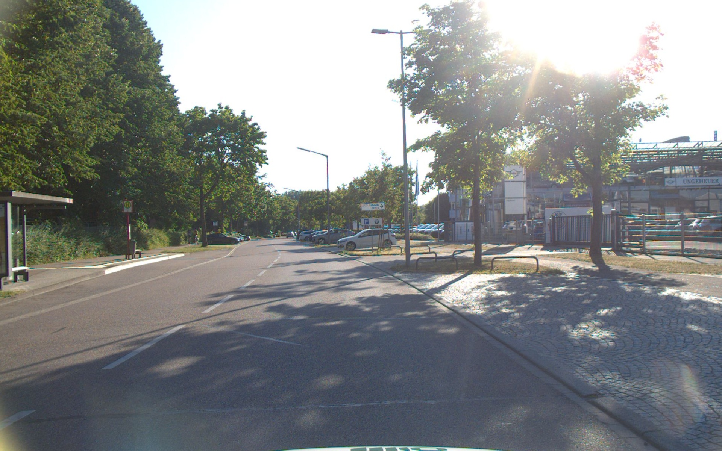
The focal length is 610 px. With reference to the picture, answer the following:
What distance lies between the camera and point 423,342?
8.24 metres

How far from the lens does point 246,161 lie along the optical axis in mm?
61624

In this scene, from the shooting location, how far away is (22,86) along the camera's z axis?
16.8 meters

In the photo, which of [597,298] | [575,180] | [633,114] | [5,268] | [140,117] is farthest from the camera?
[140,117]

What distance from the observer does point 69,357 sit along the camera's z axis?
763 cm

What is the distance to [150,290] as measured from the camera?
16.8m

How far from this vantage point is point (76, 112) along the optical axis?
95.0 feet

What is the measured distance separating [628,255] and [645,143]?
4347cm

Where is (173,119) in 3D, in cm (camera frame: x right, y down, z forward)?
(-1530, -773, 4803)

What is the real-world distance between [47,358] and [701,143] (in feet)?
222

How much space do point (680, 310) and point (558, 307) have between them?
1973mm

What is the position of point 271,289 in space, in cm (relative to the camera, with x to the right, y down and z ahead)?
(-245, 165, 1560)

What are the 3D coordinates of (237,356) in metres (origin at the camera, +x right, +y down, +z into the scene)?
(-1.52, 1.52, 7.16)

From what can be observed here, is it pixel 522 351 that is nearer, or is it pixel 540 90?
pixel 522 351

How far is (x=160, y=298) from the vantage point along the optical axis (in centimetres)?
1431

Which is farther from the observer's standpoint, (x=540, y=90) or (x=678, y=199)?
(x=678, y=199)

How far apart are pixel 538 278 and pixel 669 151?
5326cm

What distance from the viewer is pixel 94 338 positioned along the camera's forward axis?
892 cm

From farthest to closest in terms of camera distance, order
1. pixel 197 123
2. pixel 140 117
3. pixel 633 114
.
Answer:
pixel 197 123 → pixel 140 117 → pixel 633 114

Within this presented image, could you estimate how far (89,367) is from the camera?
6905mm

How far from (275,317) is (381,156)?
3004cm

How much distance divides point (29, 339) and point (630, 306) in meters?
9.93

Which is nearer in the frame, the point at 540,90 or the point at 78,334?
the point at 78,334
